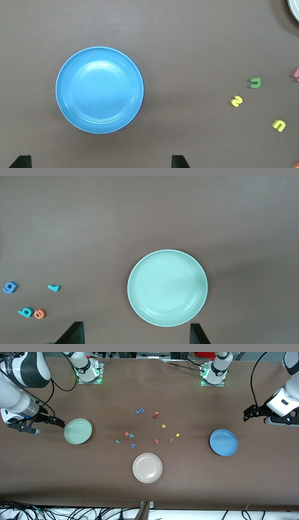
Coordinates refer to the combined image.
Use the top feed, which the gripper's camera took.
Question: How far forward until the jaws are level with the blue plate at (99, 90)? No need to be exact.
Answer: Something like 39 cm.

Question: How far do I shift left or right to line up with the blue plate at (99, 90)? No need to be exact.
Answer: Approximately 3 cm to the left.

